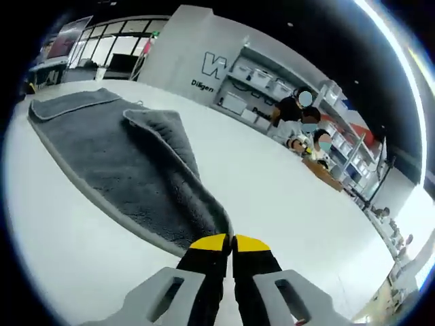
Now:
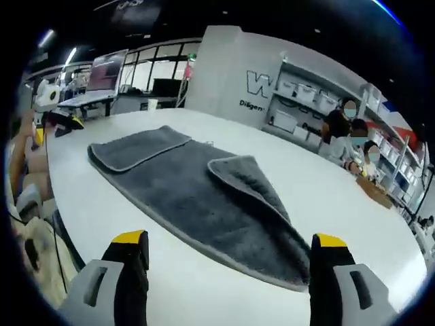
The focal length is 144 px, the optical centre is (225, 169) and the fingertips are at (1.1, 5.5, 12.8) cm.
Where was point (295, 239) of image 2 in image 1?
[201, 198]
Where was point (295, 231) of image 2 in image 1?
[202, 188]
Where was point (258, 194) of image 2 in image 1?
[162, 138]
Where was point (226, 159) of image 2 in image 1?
[146, 111]
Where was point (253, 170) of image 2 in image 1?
[174, 124]
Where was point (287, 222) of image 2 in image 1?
[193, 174]
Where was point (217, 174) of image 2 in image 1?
[128, 119]
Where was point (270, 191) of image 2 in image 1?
[180, 136]
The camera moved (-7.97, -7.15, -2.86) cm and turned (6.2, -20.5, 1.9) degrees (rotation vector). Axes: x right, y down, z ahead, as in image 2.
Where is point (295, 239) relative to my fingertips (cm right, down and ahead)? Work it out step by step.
In image 1: (201, 198)
Lens distortion: too large to triangulate
Depth ≈ 18.4 cm
Right of the camera ≈ 10.8 cm
Down from the camera ≈ 10.9 cm
Offset = (right, down, depth) - fingertips = (10.8, 10.9, 18.4) - (1.1, 5.5, 12.8) = (9.7, 5.4, 5.6) cm
Would the fingertips close on that exact spot? no
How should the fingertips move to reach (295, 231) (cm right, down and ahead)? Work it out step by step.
In image 1: (202, 188)
Lens distortion: too large to triangulate
Depth ≈ 18.8 cm
Right of the camera ≈ 10.8 cm
Down from the camera ≈ 9.7 cm
Offset = (right, down, depth) - fingertips = (10.8, 9.7, 18.8) - (1.1, 5.5, 12.8) = (9.7, 4.2, 6.0) cm
Would the fingertips close on that exact spot? no
